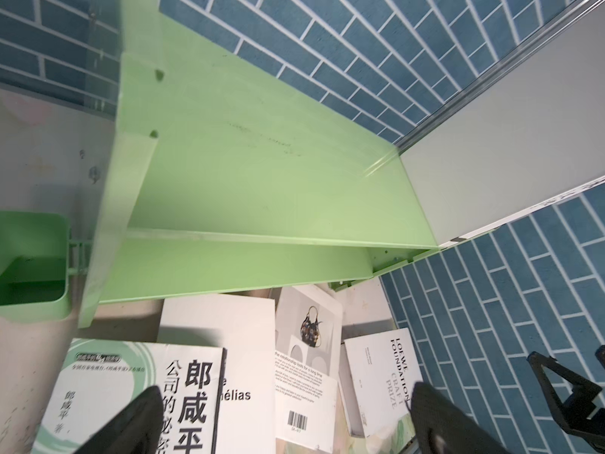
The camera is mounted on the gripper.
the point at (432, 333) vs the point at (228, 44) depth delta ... 323 millimetres
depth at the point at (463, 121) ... 413 millimetres
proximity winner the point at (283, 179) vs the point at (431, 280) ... The point at (283, 179)
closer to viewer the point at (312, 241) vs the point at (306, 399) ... The point at (312, 241)
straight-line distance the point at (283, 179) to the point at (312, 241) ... 62 millimetres
